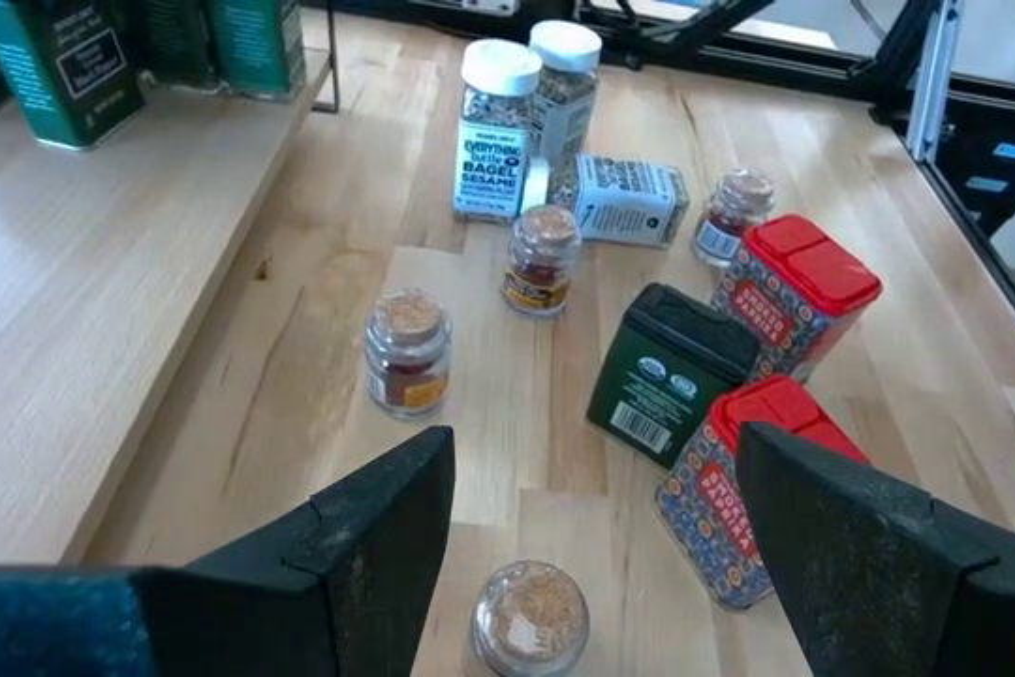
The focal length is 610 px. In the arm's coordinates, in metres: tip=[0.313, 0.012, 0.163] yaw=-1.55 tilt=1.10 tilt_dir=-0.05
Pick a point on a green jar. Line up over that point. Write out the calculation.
Green jar: pixel (683, 354)
Spot straight below the gripper: (529, 615)
Offset right in the picture ≈ 0.067 m
Offset up in the picture ≈ 0.116 m
Picture right, in the arm's axes = (cos(yaw), sin(yaw)) = (cos(-1.55), sin(-1.55)) = (0.021, -1.000)
Picture up, in the arm's axes = (-sin(yaw), cos(yaw)) = (1.000, 0.021)
Move = offset right × picture right + offset up × picture up = 0.067 × (0.021, -1.000) + 0.116 × (1.000, 0.021) = (0.117, -0.065) m
Goal = tip + move = (0.313, 0.012) + (0.117, -0.065) = (0.430, -0.053) m
Length of the move = √(0.117² + (-0.065)²) = 0.134 m
Already lined up (within 0.02 m)? 0.134 ≥ 0.02, so no
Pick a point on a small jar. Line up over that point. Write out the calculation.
Small jar: pixel (406, 331)
Spot straight below the gripper: (529, 615)
Offset right in the picture ≈ -0.051 m
Offset up in the picture ≈ 0.128 m
Picture right, in the arm's axes = (cos(yaw), sin(yaw)) = (cos(-1.55), sin(-1.55)) = (0.021, -1.000)
Picture up, in the arm's axes = (-sin(yaw), cos(yaw)) = (1.000, 0.021)
Move = offset right × picture right + offset up × picture up = -0.051 × (0.021, -1.000) + 0.128 × (1.000, 0.021) = (0.127, 0.054) m
Goal = tip + move = (0.313, 0.012) + (0.127, 0.054) = (0.440, 0.066) m
Length of the move = √(0.127² + 0.054²) = 0.138 m
Already lined up (within 0.02 m)? 0.138 ≥ 0.02, so no
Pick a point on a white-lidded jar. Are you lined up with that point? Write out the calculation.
White-lidded jar: pixel (502, 66)
Spot straight below the gripper: (529, 615)
Offset right in the picture ≈ -0.020 m
Offset up in the picture ≈ 0.288 m
Picture right, in the arm's axes = (cos(yaw), sin(yaw)) = (cos(-1.55), sin(-1.55)) = (0.021, -1.000)
Picture up, in the arm's axes = (-sin(yaw), cos(yaw)) = (1.000, 0.021)
Move = offset right × picture right + offset up × picture up = -0.020 × (0.021, -1.000) + 0.288 × (1.000, 0.021) = (0.288, 0.026) m
Goal = tip + move = (0.313, 0.012) + (0.288, 0.026) = (0.601, 0.038) m
Length of the move = √(0.288² + 0.026²) = 0.289 m
Lined up (within 0.02 m)? 0.289 ≥ 0.02, so no
